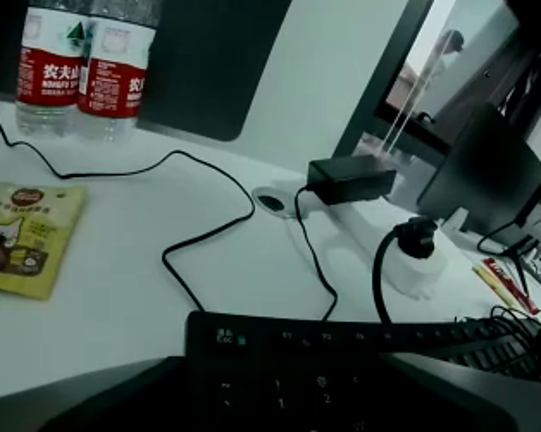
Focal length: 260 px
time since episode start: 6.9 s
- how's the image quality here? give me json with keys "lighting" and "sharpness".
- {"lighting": "dim with a cool greenish tint", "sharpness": "slightly soft"}
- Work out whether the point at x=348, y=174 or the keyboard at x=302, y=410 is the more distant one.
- The point at x=348, y=174
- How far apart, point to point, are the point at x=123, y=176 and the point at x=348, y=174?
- Roughly 212 mm
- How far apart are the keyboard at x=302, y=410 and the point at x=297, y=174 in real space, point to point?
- Roughly 327 mm
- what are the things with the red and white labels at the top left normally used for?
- holding drinking water
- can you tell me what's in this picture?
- it's a white desk with a black keyboard, some black cables and a power adapter, two clear bottles, a yellow-green snack packet, and a dark monitor off to the right.
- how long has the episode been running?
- it's been running for 6.9 seconds.
